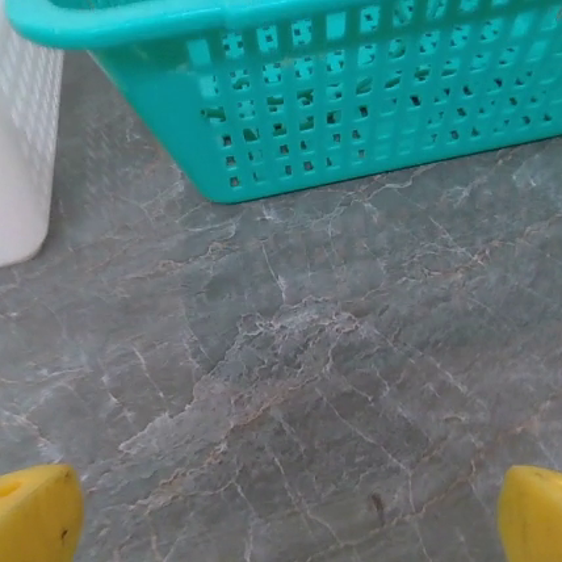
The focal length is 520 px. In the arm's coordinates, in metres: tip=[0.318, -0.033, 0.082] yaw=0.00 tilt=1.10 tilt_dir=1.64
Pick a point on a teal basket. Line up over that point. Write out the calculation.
Teal basket: pixel (276, 91)
Spot straight below the gripper: (325, 560)
Gap right in the picture ≈ -0.005 m
Gap up in the picture ≈ 0.131 m
Picture right, in the arm's axes = (cos(yaw), sin(yaw)) = (cos(0.00), sin(0.00)) = (1.000, 0.000)
Picture up, in the arm's axes = (-sin(yaw), cos(yaw)) = (0.000, 1.000)
Move = gap right · picture right + gap up · picture up = -0.005 · (1.000, 0.000) + 0.131 · (0.000, 1.000) = (-0.005, 0.131) m
New position = tip + move = (0.318, -0.033) + (-0.005, 0.131) = (0.313, 0.098) m
Length of the move = √((-0.005)² + 0.131²) = 0.131 m
Lined up already (within 0.02 m)? 0.131 ≥ 0.02, so no
